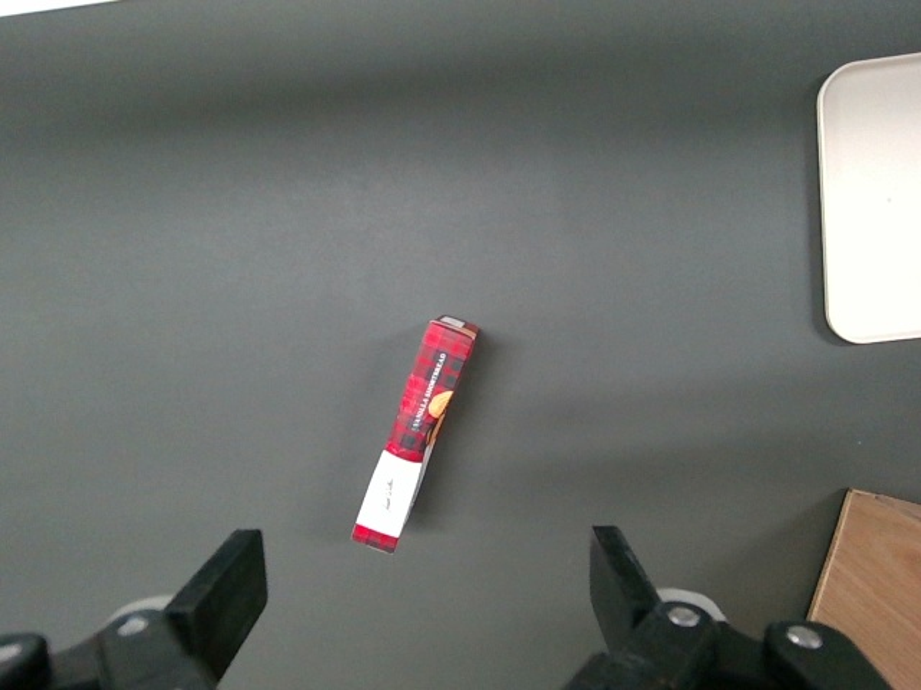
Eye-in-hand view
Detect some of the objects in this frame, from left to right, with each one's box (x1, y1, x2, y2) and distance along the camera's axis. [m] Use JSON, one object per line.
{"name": "red and white box", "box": [353, 316, 479, 553], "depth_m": 0.478}
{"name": "white plastic tray", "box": [817, 53, 921, 344], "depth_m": 0.522}

